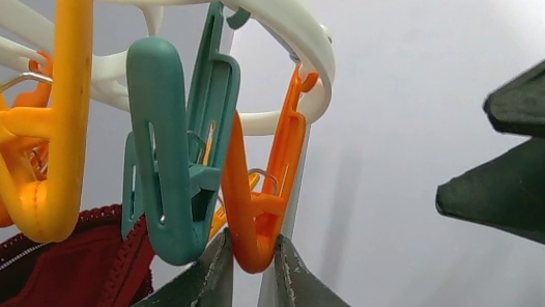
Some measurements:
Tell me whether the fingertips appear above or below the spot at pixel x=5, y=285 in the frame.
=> above
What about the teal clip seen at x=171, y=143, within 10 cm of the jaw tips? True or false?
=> true
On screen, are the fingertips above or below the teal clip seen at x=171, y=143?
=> below
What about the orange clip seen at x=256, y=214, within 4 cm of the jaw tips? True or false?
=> true
